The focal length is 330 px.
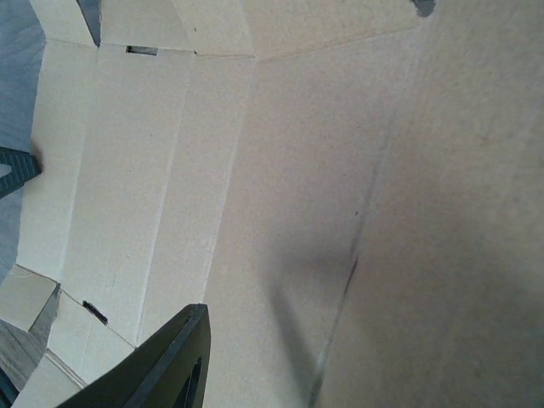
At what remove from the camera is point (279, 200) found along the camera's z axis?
144 millimetres

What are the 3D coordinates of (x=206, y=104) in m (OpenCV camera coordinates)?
(-0.033, -0.051, 0.171)

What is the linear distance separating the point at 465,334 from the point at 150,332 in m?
0.162

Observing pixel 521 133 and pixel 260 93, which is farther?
pixel 260 93

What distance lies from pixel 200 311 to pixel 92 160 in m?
0.189

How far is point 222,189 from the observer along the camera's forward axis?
0.164 meters

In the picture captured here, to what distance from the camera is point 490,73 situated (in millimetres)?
103

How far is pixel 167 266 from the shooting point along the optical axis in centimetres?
18.6

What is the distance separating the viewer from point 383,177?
0.390 ft

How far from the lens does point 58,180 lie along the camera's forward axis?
0.257 m

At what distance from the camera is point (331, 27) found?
12.7 centimetres

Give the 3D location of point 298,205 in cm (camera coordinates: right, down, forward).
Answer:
(1.2, 0.1, 13.8)

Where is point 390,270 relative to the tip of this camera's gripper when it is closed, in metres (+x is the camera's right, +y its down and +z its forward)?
(0.041, -0.011, 0.023)

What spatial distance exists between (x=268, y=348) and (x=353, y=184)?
0.080m

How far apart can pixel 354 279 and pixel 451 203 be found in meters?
0.043

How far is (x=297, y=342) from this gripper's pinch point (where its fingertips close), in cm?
4.9

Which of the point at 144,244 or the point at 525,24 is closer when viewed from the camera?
the point at 525,24

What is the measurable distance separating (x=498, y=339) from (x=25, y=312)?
1.062 ft

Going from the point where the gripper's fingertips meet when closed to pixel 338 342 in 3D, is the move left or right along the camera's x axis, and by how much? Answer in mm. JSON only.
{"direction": "right", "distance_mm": 25}

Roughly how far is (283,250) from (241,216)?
0.027m

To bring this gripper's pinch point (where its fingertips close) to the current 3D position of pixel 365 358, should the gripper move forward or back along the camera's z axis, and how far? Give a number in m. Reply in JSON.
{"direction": "back", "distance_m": 0.021}

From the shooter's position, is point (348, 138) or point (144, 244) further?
point (144, 244)

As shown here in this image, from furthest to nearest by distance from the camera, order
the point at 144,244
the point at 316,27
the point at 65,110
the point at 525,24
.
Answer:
the point at 65,110 → the point at 144,244 → the point at 316,27 → the point at 525,24

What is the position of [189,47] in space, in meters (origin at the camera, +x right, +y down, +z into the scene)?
(-0.044, -0.084, 0.177)

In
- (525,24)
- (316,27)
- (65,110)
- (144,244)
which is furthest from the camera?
(65,110)

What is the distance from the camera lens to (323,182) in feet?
0.433

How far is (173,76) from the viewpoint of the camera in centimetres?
18.5
